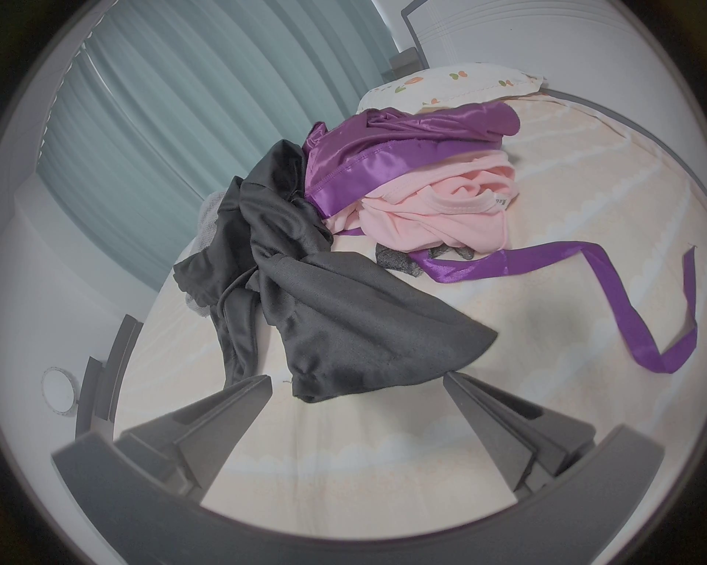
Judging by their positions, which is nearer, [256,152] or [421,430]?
[421,430]

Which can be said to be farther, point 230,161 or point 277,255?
point 230,161

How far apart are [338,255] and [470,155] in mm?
150

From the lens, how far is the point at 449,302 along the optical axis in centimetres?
12.2

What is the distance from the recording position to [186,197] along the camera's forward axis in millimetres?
1111

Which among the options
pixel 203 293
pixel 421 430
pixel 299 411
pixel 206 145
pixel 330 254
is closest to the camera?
pixel 421 430

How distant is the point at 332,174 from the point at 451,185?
11.0 cm

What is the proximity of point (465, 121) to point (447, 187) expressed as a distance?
0.072 metres

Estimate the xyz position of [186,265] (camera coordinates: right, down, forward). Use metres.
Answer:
(-0.239, -0.025, 0.219)

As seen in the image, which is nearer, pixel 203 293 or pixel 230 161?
pixel 203 293

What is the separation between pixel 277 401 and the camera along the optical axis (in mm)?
136

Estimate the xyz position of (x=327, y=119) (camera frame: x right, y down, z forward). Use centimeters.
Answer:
(-15.6, -102.4, 96.5)

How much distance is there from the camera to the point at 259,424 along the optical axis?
0.130 metres

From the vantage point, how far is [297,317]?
6.30 inches

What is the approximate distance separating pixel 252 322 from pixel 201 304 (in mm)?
136

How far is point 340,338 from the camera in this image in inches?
5.15

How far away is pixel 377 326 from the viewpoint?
112 mm

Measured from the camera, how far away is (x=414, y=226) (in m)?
0.143

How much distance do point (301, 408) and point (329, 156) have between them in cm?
22.5

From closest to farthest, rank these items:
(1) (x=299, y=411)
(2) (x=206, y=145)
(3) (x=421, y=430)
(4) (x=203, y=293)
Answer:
(3) (x=421, y=430), (1) (x=299, y=411), (4) (x=203, y=293), (2) (x=206, y=145)

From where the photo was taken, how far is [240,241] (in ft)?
0.699

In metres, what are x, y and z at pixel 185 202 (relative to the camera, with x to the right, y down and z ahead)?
(-1.327, -0.636, 1.130)

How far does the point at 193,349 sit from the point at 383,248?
1.087 feet
